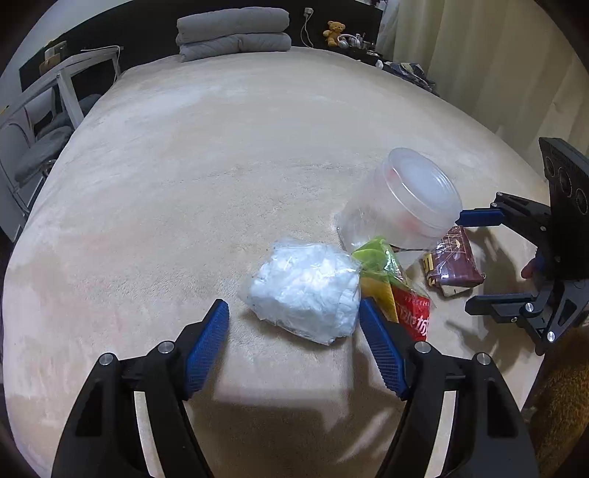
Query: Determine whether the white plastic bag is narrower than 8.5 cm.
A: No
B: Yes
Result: B: Yes
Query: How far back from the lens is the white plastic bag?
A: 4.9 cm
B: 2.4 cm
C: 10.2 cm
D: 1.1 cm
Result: C: 10.2 cm
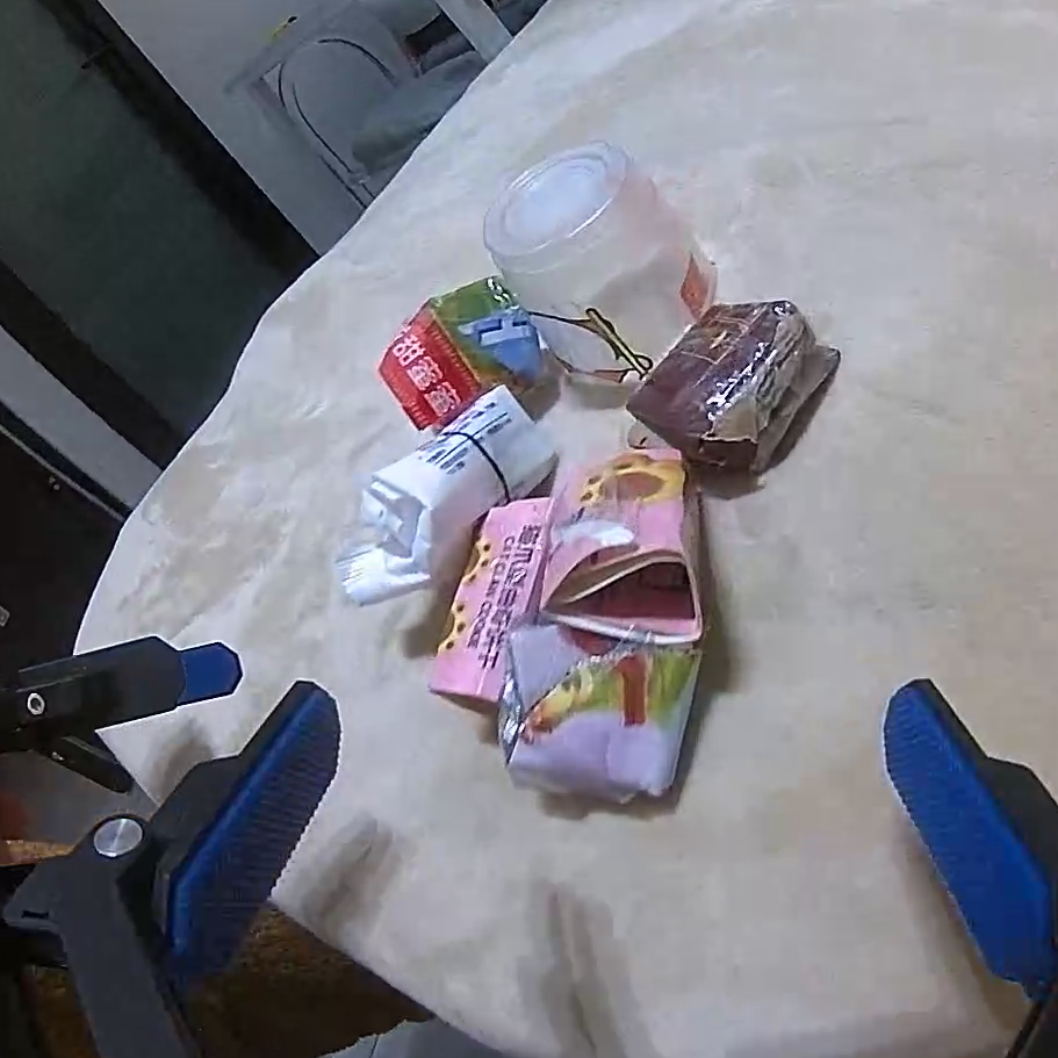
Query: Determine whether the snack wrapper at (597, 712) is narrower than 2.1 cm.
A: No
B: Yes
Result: A: No
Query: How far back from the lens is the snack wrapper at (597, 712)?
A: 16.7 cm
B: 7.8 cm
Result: A: 16.7 cm
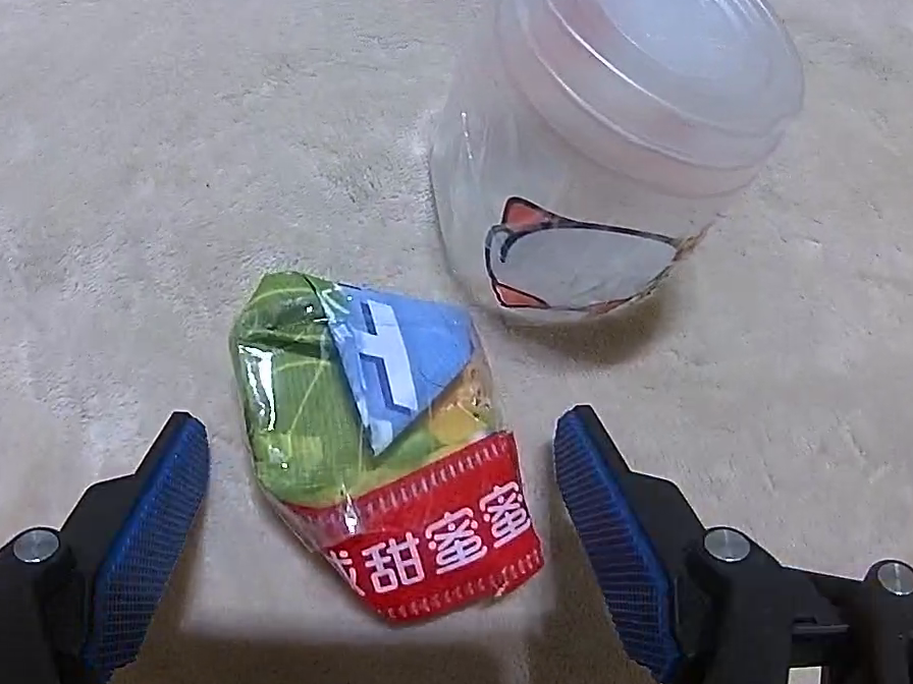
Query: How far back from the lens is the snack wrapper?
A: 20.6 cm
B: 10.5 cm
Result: B: 10.5 cm
